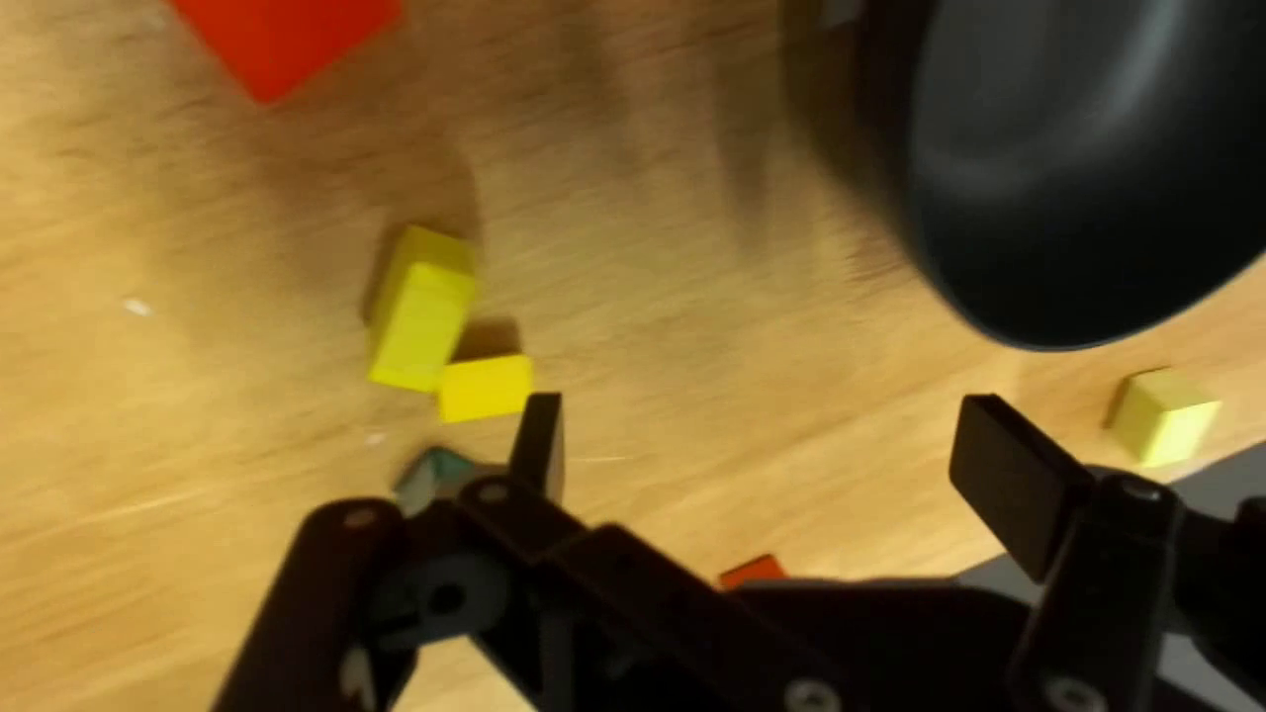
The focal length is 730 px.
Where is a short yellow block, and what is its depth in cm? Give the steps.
Pixel: (486, 388)
Opposite edges: (437, 395), (531, 382)
Apparent span = sqrt((531 - 437)**2 + (395 - 382)**2) = 95 px
Real span ~ 2.9 cm
Distance = focal length * real span / apparent span = 730 * 2.9 / 95 = 22.3 cm
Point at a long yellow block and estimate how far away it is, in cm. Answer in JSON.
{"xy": [419, 311], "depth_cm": 19.8}
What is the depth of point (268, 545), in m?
0.247
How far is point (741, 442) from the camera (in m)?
0.293
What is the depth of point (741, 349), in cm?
26.8
